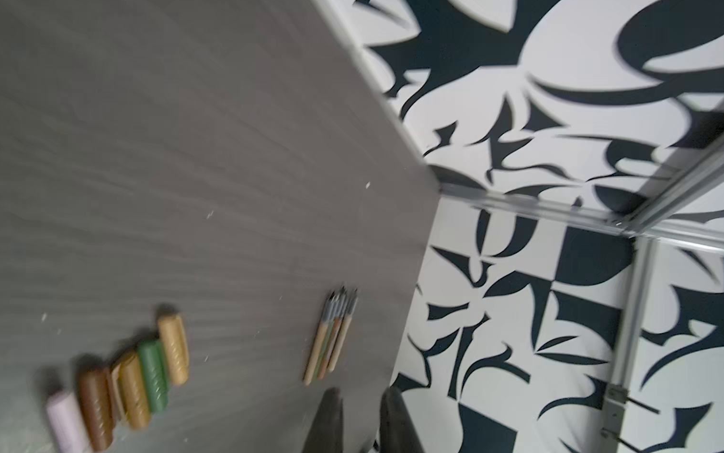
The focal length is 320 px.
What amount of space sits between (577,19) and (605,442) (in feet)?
2.390

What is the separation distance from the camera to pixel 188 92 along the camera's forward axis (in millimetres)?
227

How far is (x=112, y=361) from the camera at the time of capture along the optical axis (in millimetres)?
220

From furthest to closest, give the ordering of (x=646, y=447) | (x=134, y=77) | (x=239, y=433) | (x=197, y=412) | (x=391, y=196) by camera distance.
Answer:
(x=646, y=447)
(x=391, y=196)
(x=239, y=433)
(x=197, y=412)
(x=134, y=77)

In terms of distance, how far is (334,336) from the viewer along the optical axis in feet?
1.552

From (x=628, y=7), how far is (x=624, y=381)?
0.664 m

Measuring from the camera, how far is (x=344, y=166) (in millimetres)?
422

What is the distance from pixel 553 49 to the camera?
1.138ft

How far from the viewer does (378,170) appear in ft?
1.663

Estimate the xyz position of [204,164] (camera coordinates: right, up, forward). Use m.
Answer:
(-0.123, 0.045, 0.249)

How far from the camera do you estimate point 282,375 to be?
397 mm

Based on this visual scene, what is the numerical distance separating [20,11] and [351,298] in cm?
44.0

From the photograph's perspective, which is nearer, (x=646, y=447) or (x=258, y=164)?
(x=258, y=164)

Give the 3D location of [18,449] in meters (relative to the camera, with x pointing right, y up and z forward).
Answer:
(-0.199, -0.121, 0.186)

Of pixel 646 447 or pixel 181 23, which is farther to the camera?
pixel 646 447

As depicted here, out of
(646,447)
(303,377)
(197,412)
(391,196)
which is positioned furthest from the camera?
(646,447)

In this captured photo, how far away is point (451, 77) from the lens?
0.439 m

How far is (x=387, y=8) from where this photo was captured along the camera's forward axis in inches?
13.96

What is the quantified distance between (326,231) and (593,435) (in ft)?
2.338

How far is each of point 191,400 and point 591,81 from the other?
0.524 m

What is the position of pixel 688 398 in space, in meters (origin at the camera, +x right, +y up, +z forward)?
(0.632, -0.313, 0.626)

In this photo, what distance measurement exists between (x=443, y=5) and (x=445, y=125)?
0.822 feet

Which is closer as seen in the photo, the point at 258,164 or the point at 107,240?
the point at 107,240
